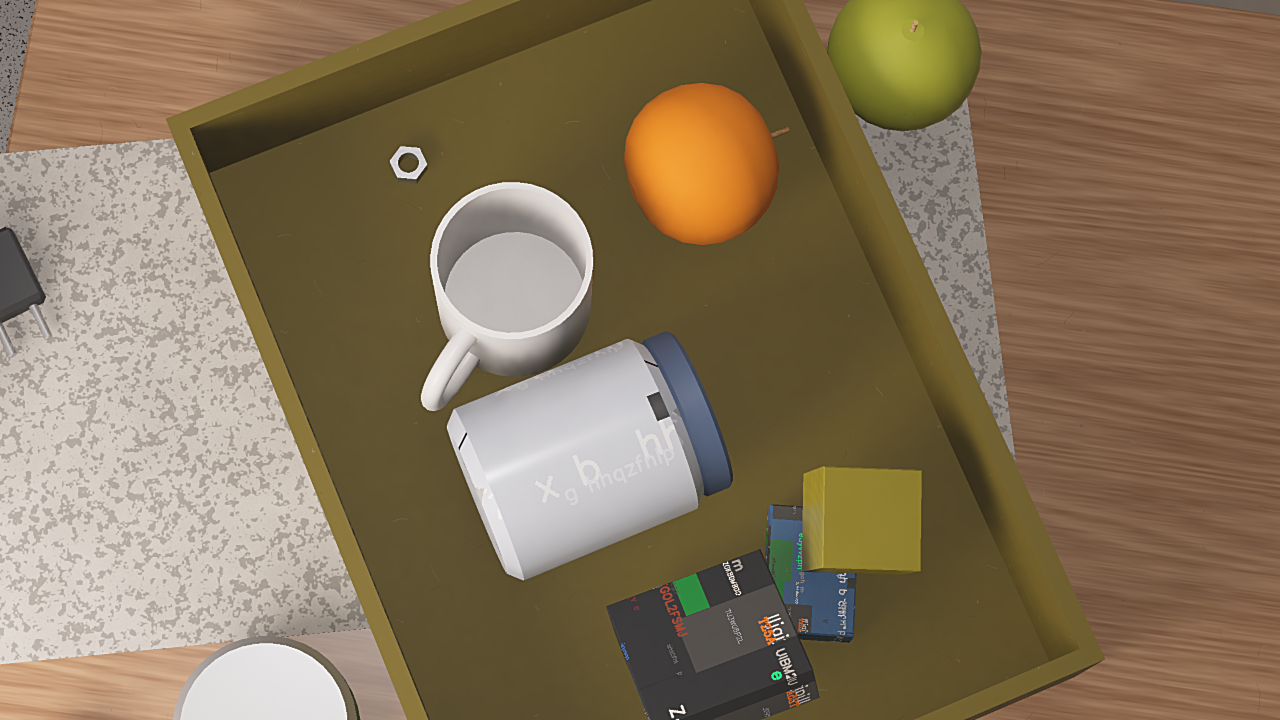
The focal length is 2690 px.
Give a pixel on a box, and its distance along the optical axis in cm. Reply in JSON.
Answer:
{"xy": [714, 646], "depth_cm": 122.1}

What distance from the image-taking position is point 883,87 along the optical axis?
1.29 m

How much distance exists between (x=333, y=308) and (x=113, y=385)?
113 millimetres

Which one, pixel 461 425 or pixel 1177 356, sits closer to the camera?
pixel 461 425

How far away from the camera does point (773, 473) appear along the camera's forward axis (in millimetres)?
1304

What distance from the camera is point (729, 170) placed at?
1261 millimetres

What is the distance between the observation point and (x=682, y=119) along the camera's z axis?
1264 millimetres

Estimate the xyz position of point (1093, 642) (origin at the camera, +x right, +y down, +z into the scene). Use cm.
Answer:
(20.5, 12.8, 121.7)

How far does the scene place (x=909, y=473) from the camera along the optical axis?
1236 millimetres

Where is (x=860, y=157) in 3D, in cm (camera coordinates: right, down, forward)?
(10.4, -9.5, 126.5)

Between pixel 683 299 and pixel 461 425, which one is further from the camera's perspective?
pixel 683 299

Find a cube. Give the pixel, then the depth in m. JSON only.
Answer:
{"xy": [862, 520], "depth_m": 1.230}

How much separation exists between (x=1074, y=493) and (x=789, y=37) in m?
0.26

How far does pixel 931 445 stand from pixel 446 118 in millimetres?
289

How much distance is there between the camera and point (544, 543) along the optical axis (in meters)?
1.22

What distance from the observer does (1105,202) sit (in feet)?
4.41

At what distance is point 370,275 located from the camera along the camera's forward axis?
1320 millimetres

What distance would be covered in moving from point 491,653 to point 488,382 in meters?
0.13
